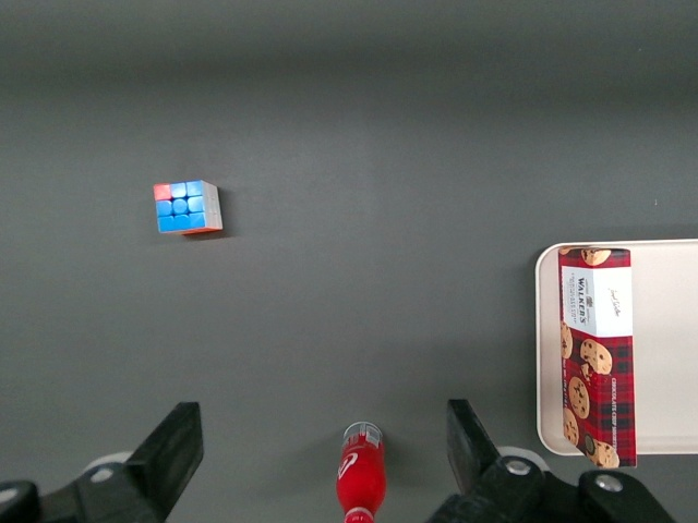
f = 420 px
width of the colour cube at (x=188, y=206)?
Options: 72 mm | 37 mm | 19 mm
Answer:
72 mm
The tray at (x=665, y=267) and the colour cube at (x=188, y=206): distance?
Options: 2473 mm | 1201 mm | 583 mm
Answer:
583 mm
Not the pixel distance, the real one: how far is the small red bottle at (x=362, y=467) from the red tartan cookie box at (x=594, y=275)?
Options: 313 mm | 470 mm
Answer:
313 mm
